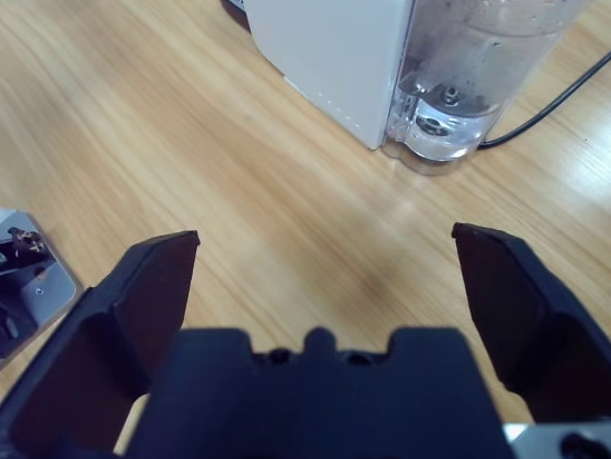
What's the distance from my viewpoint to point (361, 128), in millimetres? 297 millimetres.
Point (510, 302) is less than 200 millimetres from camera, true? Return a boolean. True
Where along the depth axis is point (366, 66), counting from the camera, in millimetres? 236 millimetres.
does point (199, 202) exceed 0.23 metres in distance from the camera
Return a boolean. True
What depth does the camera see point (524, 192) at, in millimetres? 285 millimetres.
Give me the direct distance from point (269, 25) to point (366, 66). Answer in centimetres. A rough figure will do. 12 centimetres.
